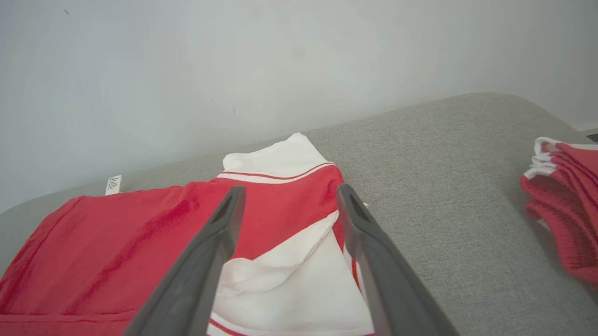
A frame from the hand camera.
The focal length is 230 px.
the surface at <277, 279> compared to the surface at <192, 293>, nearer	surface at <192, 293>
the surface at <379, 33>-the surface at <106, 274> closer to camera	surface at <106, 274>
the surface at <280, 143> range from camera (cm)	35.0
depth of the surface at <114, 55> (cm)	38.6
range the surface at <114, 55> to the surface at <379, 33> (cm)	46.2
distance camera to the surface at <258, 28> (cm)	37.5
